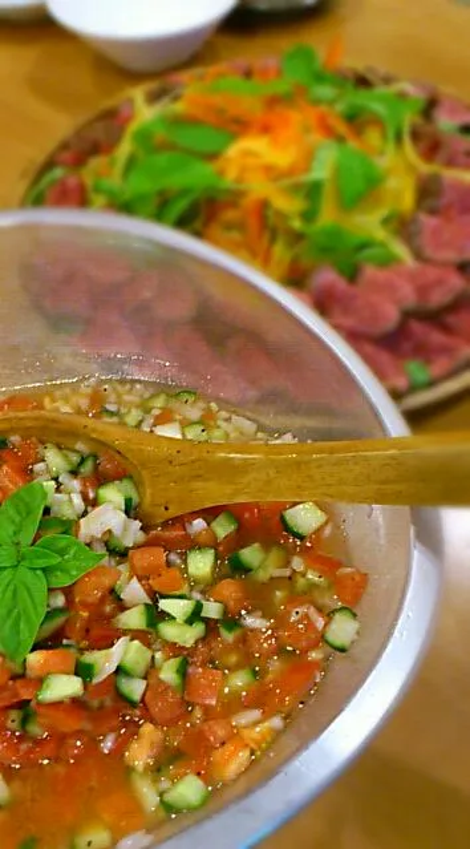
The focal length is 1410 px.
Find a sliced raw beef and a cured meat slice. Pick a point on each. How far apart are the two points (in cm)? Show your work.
Sliced raw beef: at (414, 284), depth: about 77.0 cm
Cured meat slice: at (352, 306), depth: about 75.3 cm
Difference in the image plane: about 3.8 cm
Depth difference = 77.0 - 75.3 = 1.7 cm
Total distance = sqrt(difference in the image plane^2 + depth difference^2) = sqrt(3.8^2 + 1.7^2) = 4.2 cm
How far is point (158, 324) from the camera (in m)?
0.669
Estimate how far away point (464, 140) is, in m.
0.838
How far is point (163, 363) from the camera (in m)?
0.675
